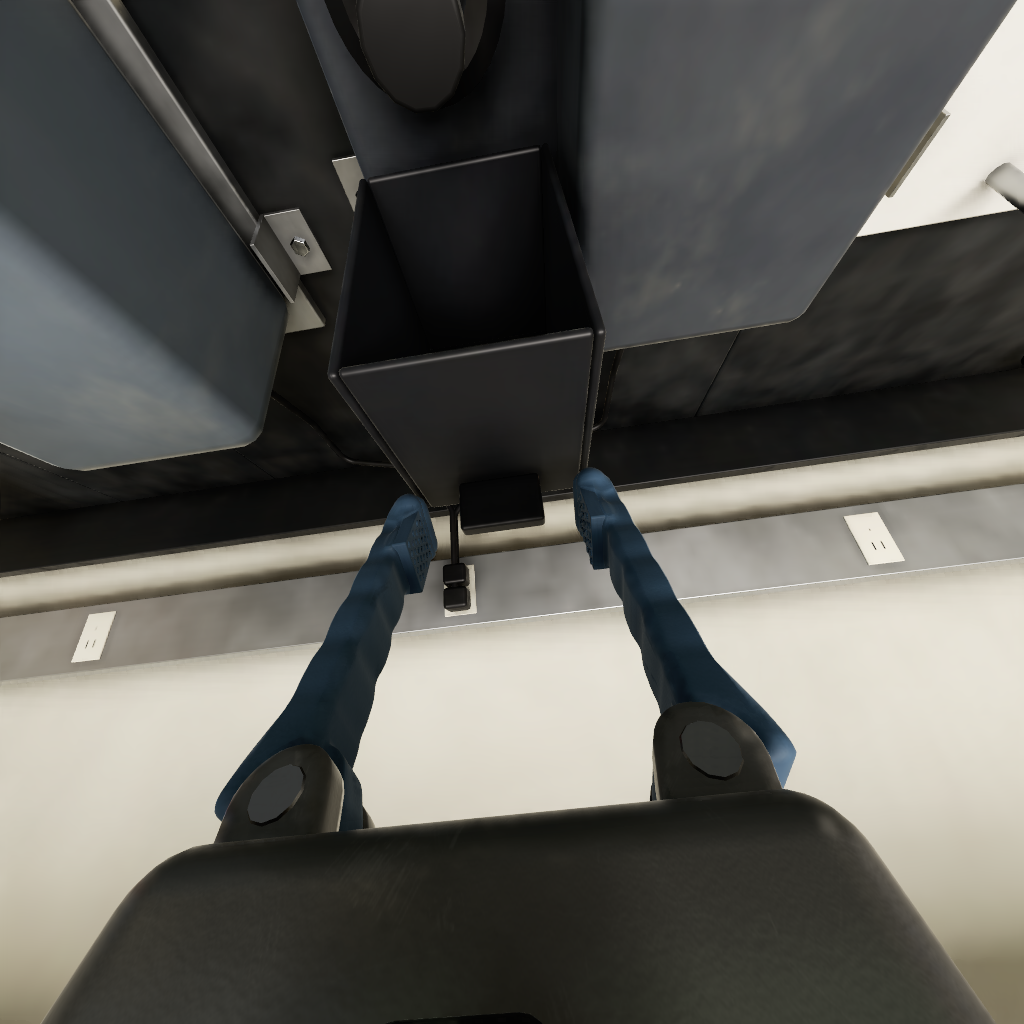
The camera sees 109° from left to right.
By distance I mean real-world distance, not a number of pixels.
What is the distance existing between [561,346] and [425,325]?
167 mm

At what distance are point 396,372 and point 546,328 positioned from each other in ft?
0.574

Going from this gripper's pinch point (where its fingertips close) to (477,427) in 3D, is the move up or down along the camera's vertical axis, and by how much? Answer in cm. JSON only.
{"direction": "up", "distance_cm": 3.6}

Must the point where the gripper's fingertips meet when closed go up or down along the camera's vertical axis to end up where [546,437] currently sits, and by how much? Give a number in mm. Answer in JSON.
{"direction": "up", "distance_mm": 34}

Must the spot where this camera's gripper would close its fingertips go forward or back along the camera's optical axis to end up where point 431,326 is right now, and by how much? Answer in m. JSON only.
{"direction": "forward", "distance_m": 0.074}

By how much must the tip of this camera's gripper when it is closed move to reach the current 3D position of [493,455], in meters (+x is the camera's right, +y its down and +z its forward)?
(-0.004, -0.027, -0.005)

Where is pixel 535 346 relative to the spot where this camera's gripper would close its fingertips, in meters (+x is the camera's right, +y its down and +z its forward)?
(0.012, -0.055, -0.058)

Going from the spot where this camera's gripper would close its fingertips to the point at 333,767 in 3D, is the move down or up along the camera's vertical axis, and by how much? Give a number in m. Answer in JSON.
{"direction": "down", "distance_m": 0.048}

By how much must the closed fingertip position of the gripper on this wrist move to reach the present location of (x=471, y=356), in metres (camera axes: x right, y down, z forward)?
(-0.009, -0.052, -0.056)

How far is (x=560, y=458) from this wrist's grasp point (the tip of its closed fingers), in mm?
39

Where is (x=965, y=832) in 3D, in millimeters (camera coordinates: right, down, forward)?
(392, 277, 316)

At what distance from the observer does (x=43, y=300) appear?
0.465 ft

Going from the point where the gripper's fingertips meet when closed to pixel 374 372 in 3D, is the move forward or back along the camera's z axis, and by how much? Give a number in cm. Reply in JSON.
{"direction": "back", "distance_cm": 5.5}

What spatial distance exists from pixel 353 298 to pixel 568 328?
9.1 cm

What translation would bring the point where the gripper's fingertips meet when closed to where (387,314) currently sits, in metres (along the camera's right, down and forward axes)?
(-0.058, -0.099, 0.006)

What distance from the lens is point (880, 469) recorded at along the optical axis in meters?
0.457

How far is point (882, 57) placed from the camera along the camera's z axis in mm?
122

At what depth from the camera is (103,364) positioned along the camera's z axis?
168mm

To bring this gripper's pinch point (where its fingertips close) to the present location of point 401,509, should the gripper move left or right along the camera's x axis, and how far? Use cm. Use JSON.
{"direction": "left", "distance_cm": 4.4}

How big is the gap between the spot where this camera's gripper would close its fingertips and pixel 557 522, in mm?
305
